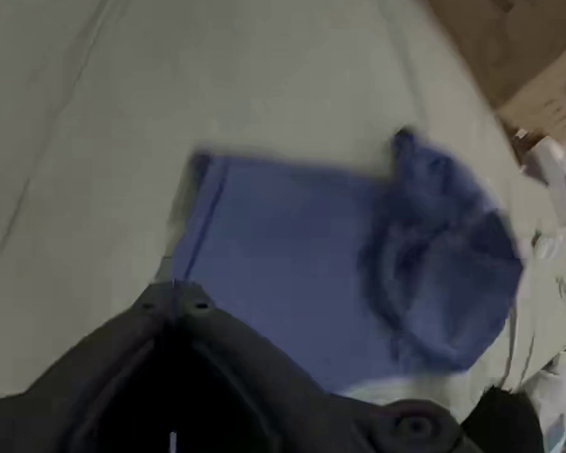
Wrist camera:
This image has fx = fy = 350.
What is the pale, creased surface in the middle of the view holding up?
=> A blue cloth is lying on the pale surface.
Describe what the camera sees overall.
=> A piece of blue fabric, partly flat and partly bunched up, lies on a pale, slightly creased surface. Dark gripper parts fill the bottom of the view, and some blurry white items and a brown area appear along the right side. The whole picture is somewhat blurred.
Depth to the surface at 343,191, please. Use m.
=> Around 0.356 meters.
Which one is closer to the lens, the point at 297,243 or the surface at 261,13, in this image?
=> The point at 297,243, I think.
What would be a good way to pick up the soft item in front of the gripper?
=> Pinch a raised fold and lift gently.
